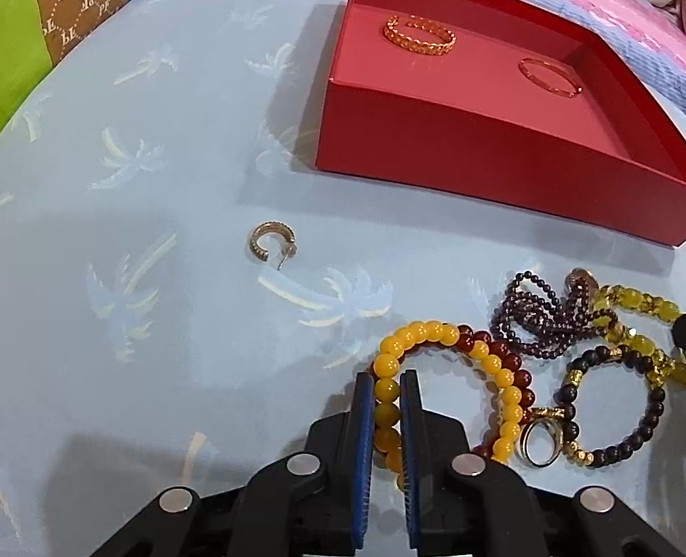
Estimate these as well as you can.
For this image, is the camera closer to point (253, 21) or not, when compared with point (272, 216)? (Y/N)
N
For this image, is the camera closer to point (657, 274) or not, when compared with point (375, 467)? (Y/N)
N
For this image, is the camera closer to point (400, 519) or not, when compared with point (424, 493)? (Y/N)
N
Calculate the distance from point (253, 21) to point (400, 519). (Unit: millimeters) A rough figure will do.
approx. 330 mm
Can you measure point (375, 467) to point (657, 274) (millimeters)? A rough figure will do.
approx. 200 mm
I'd like the distance from the camera to point (67, 518). (Unit: millimeters) A rough figure will do.
approx. 98 mm
what is distance between point (67, 518) and point (424, 493)
(Unit: millimeters) A rough figure will do.
approx. 118 mm
